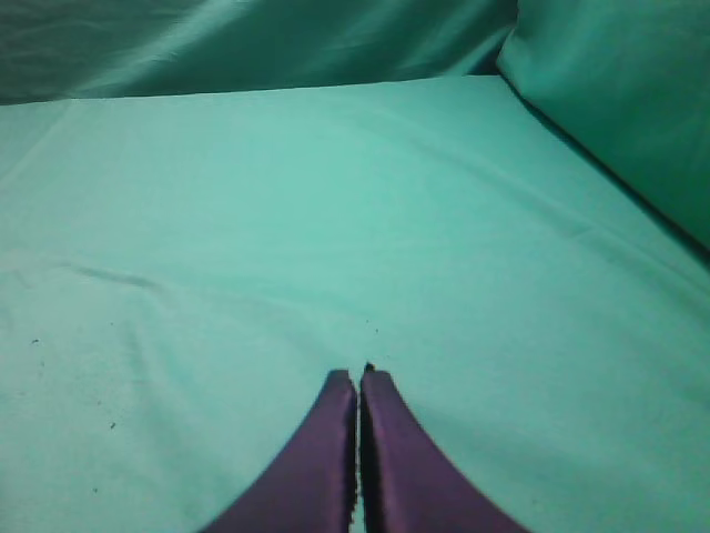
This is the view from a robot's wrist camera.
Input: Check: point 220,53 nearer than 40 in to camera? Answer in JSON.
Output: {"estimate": true}
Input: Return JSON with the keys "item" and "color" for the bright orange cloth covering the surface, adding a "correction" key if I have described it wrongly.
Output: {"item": "cloth", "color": "green", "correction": "The cloth covering the surface is green, not bright orange."}
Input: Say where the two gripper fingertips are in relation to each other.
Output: The two fingertips are right next to each other, side by side.
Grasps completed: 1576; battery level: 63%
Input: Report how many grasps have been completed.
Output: 1576 grasps
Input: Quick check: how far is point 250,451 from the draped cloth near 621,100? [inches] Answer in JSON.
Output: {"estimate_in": 13.2}
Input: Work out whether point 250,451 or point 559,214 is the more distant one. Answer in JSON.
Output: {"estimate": "point 559,214"}
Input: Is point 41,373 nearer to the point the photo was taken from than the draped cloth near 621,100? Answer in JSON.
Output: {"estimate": true}
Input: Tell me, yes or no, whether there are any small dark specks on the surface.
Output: Yes, a few small dark specks are scattered on the surface.
